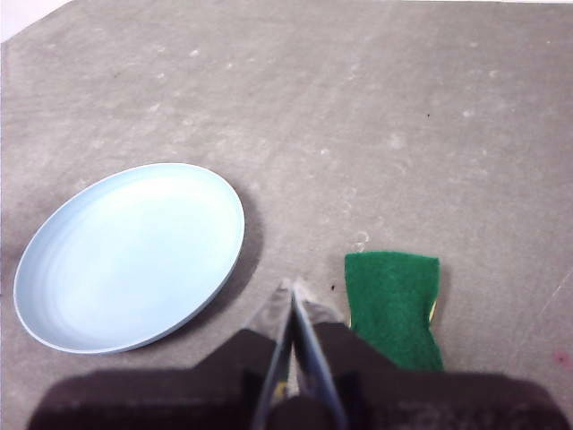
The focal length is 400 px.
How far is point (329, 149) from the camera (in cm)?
42.5
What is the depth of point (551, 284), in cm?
29.6
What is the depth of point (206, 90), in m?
0.530
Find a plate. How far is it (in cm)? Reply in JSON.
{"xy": [140, 250], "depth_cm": 36.1}
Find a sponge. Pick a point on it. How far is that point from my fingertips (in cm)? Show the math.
Where the fingertips would meet: at (293, 291), depth ≈ 13.4 cm
Sponge: at (390, 286), depth ≈ 28.0 cm
Forward = object depth - fingertip depth = 28.0 - 13.4 = 14.6 cm
Right of the fingertips ≈ 6.7 cm
Down from the fingertips ≈ 2.4 cm
Total distance = sqrt(forward^2 + right^2 + down^2) = sqrt(14.6^2 + 6.7^2 + 2.4^2) = 16.2 cm
